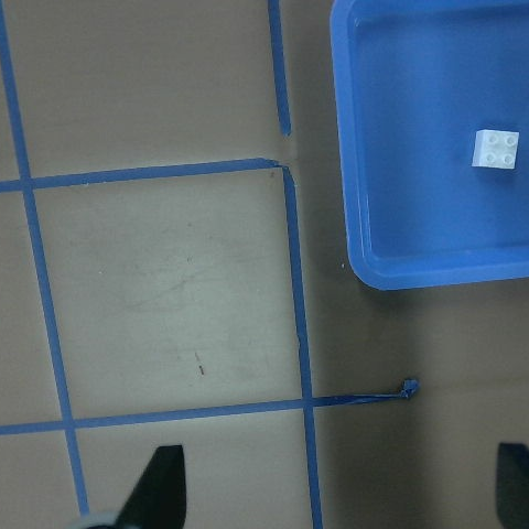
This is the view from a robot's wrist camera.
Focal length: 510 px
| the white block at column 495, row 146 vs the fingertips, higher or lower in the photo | Higher. |
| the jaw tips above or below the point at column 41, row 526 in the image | Above. |
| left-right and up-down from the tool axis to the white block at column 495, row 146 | 6.3 in to the right / 5.2 in up. |
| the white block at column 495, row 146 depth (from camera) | 18.0 in. |
